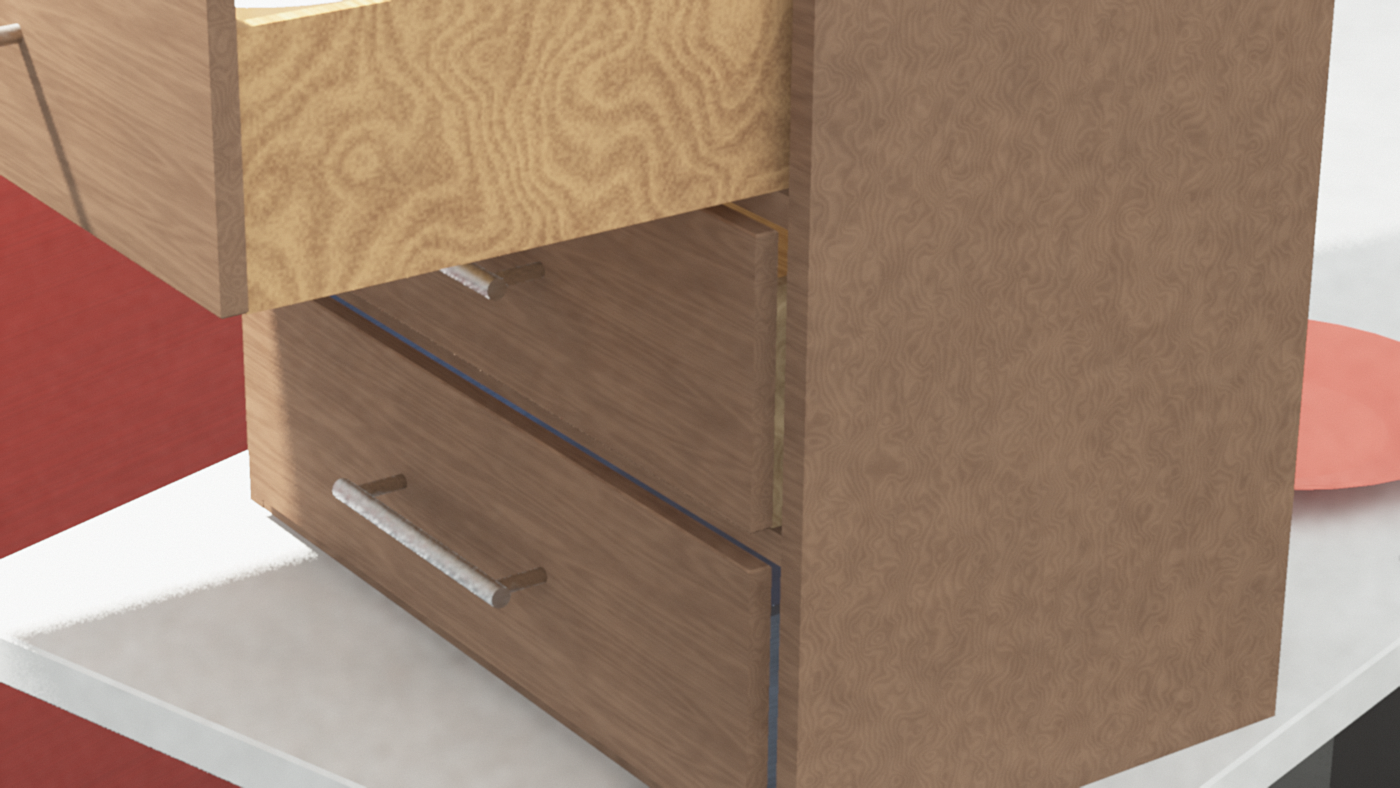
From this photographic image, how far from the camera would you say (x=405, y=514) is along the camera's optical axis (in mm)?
1801

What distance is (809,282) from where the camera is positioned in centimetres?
147.9

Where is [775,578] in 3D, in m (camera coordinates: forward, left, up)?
(1.850, -0.040, -0.097)

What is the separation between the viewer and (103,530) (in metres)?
1.938

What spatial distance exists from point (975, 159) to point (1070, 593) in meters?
0.236

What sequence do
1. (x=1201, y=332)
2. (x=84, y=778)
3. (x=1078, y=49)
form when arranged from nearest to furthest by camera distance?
(x=1078, y=49) → (x=1201, y=332) → (x=84, y=778)

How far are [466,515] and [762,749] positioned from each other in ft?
0.782

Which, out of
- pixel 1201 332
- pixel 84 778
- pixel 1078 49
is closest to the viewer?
pixel 1078 49

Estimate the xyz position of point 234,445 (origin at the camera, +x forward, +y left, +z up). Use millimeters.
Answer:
(2562, 338, -37)

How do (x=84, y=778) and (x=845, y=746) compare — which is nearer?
(x=845, y=746)

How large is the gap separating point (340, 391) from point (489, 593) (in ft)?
0.671

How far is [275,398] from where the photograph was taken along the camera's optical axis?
1.895 m

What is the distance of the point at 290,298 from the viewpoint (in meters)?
1.359

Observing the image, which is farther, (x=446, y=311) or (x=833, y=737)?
(x=446, y=311)

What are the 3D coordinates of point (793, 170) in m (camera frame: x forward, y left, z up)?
(1.470, -0.039, 0.093)

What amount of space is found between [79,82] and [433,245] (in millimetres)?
156

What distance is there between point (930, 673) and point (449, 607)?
296mm

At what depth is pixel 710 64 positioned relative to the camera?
4.729ft

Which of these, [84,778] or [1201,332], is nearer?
[1201,332]

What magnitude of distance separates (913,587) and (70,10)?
456mm

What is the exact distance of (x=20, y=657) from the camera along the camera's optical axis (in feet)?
5.961

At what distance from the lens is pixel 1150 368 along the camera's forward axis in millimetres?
1618

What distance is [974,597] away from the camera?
1600mm
